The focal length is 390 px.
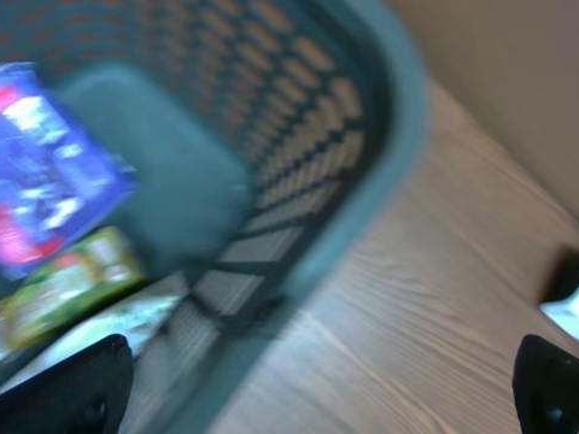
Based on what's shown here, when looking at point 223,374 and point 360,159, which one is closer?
point 223,374

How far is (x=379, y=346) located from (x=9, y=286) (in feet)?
1.268

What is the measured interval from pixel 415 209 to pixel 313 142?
0.274 metres

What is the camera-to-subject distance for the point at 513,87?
0.495m

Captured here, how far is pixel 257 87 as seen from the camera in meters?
0.295

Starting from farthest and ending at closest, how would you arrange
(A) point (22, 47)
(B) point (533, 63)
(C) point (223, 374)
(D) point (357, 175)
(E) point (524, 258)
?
(E) point (524, 258) > (B) point (533, 63) > (A) point (22, 47) > (D) point (357, 175) > (C) point (223, 374)

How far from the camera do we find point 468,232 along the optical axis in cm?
52.7

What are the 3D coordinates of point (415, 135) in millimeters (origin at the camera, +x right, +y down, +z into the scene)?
(67, -43, 204)

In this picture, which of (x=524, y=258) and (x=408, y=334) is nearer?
(x=408, y=334)

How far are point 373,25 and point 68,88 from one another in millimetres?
328

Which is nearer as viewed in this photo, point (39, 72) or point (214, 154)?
point (39, 72)

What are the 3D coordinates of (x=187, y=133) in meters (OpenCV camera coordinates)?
(-0.107, -0.089, 0.425)

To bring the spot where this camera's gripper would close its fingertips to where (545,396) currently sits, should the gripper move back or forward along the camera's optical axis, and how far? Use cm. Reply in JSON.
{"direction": "back", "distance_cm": 2.3}

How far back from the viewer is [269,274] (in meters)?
0.219

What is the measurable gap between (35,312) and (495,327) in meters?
0.524

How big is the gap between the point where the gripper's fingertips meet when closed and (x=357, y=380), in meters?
0.402

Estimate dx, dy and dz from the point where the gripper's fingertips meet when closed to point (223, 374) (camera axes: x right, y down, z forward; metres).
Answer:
(-0.036, 0.039, 0.089)

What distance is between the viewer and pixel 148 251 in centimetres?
39.8

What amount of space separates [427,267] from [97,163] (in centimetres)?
39.6

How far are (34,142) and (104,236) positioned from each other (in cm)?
9.3

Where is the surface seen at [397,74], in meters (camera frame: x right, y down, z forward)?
(0.057, -0.075, 0.201)

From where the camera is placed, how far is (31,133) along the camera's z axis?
1.082 ft

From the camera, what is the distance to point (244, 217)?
42.3cm

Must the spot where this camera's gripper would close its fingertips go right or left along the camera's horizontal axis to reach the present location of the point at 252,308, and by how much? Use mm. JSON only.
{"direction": "left", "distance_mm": 24}

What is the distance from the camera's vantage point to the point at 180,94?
0.390 m

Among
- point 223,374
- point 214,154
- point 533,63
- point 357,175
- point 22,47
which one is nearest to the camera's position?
point 223,374

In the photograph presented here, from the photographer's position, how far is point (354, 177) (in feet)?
0.714
